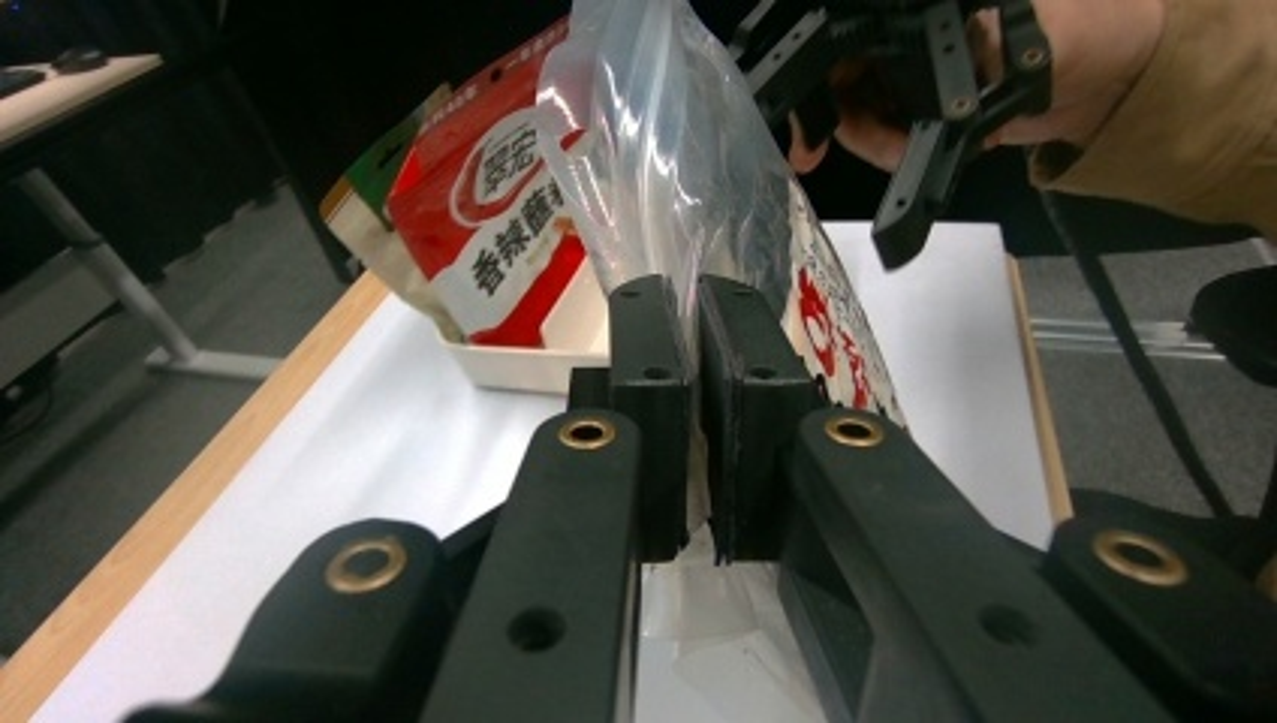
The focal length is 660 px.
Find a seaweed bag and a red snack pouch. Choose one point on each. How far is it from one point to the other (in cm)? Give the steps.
Seaweed bag: pixel (688, 206), depth ≈ 12.3 cm
Red snack pouch: pixel (477, 203), depth ≈ 37.9 cm
Gap across the image ≈ 12.0 cm
Depth gap = 37.9 - 12.3 = 25.6 cm
Distance = √(gap across the image² + depth gap²) = √(12.0² + 25.6²) = 28.3 cm
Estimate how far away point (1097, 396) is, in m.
1.16
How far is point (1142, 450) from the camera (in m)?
1.06
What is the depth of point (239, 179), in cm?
234.8
